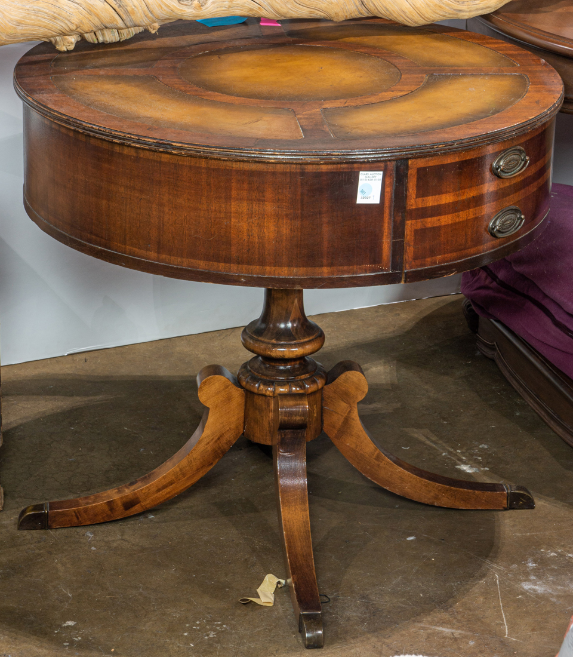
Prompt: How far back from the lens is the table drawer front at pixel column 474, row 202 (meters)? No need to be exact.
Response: 1.7 meters

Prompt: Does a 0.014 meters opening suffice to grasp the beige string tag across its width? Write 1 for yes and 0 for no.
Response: 0

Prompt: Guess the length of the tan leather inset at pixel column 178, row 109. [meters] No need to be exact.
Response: 0.3 meters

